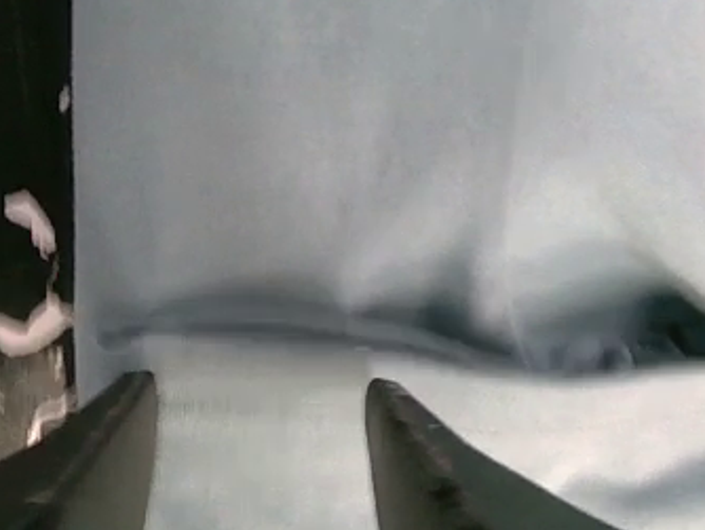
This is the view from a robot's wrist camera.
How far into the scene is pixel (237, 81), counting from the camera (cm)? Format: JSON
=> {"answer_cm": 13.5}
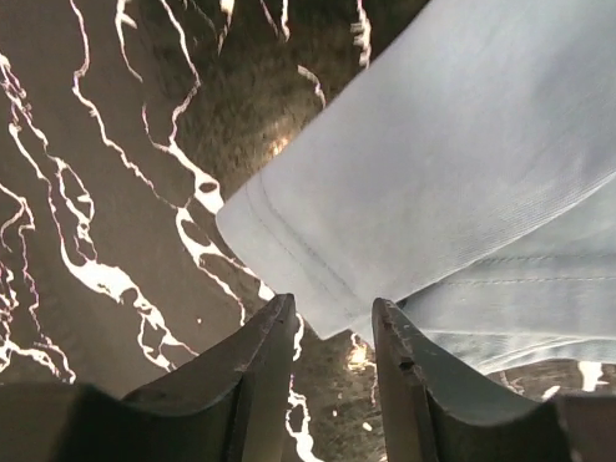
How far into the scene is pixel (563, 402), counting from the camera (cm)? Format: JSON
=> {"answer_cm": 3.7}
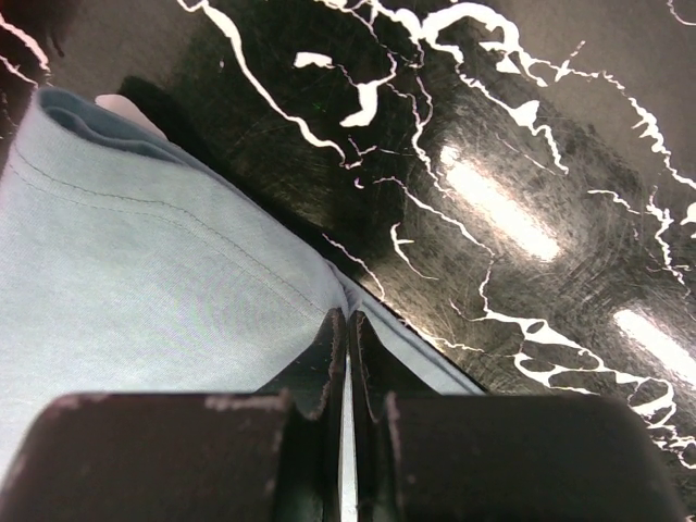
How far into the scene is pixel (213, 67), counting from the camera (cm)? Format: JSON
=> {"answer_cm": 13.2}
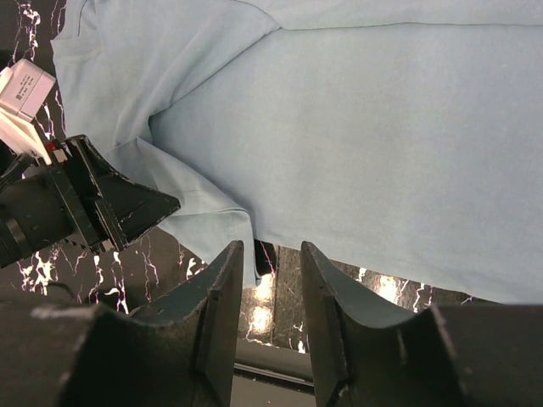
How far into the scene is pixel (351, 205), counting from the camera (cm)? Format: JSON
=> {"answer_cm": 31.9}
